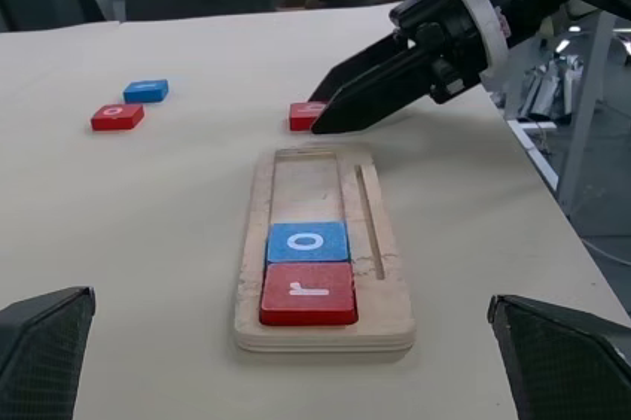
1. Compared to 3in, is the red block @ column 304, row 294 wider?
no
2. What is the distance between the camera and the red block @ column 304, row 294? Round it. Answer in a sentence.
Seen from the camera, the red block @ column 304, row 294 lies at a depth of 8in.
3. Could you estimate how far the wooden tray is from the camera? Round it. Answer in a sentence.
The wooden tray lies at roughly 11in from the camera.
